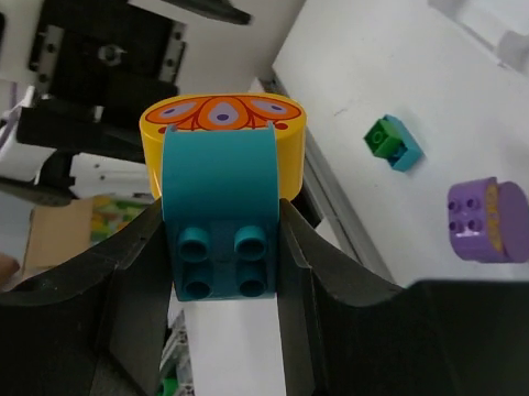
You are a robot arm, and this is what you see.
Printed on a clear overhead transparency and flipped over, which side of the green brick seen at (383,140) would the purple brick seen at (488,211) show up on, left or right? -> Left.
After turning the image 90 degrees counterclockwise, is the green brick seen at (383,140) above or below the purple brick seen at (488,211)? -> Below.
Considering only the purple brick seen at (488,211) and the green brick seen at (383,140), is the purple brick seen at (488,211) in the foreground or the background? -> The foreground.
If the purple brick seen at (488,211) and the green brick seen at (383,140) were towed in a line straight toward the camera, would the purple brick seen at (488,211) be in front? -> Yes.
